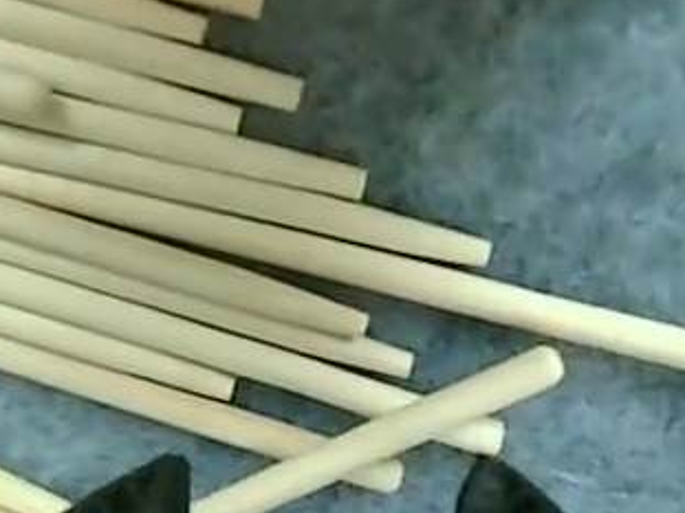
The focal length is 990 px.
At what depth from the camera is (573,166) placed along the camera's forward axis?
143 mm

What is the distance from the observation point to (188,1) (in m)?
0.139

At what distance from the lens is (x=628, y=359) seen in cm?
14.8

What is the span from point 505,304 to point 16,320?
7.2 cm

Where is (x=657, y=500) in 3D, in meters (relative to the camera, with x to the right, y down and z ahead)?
(0.047, 0.037, 0.152)

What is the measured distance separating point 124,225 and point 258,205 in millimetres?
21

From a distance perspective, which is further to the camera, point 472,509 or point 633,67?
point 633,67

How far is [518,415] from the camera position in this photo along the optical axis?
0.492 feet

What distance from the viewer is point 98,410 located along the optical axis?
0.151m

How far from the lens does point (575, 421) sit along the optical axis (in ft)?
0.491

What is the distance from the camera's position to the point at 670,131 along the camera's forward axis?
0.467 ft

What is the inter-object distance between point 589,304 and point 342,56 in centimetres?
5.0

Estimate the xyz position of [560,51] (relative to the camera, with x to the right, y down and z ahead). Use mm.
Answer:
(30, -28, 141)

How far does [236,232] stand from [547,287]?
4.6 centimetres

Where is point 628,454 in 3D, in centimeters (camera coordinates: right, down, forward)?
(4.2, 2.9, 15.1)

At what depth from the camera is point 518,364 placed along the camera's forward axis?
0.141 meters

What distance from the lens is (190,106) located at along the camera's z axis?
0.459ft

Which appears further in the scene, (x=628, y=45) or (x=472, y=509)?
(x=628, y=45)

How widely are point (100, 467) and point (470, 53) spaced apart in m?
0.084

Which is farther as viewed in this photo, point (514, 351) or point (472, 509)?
point (514, 351)

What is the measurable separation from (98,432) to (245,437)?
0.079 ft
